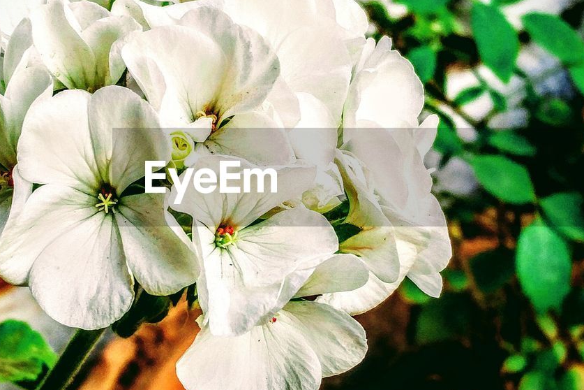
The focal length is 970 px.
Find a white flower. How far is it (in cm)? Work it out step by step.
Position in the image: (92, 210)
Opposite edges: (88, 94), (97, 328)
Apparent span = √((97 - 88)² + (328 - 94)²) = 234 px
Real span ≈ 4.1 cm
Depth = focal length × real span / apparent span = 970 × 4.1 / 234 = 17.0 cm
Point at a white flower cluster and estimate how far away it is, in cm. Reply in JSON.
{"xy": [181, 105], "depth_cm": 17.5}
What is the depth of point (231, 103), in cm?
17.5
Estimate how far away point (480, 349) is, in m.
0.380
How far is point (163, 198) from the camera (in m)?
0.167
